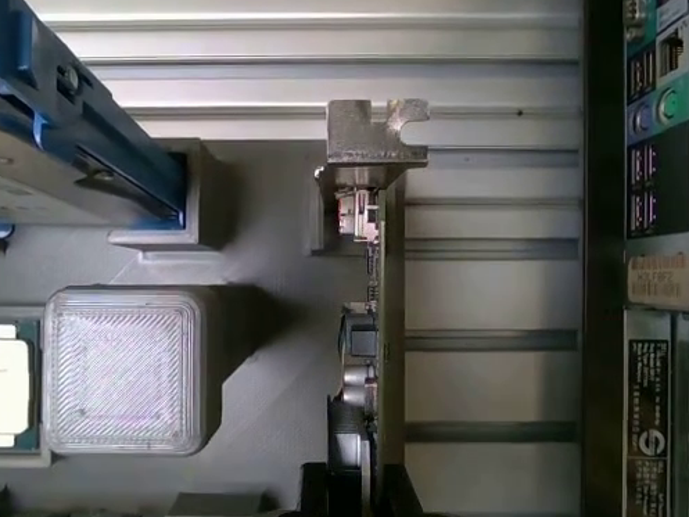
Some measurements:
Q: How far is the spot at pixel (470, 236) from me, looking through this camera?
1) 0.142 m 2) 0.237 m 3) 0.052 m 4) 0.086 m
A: 2
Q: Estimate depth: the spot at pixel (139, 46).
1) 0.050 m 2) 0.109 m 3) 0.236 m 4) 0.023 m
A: 3
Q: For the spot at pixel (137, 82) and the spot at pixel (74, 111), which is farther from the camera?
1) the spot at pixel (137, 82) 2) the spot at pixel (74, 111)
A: 1
